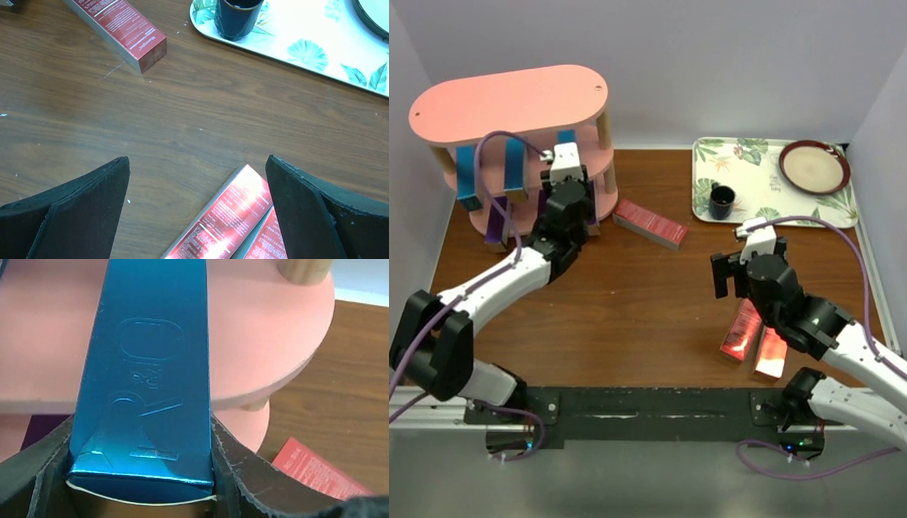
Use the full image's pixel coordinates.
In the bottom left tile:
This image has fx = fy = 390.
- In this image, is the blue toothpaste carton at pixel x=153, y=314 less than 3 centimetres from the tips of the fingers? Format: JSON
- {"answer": false}
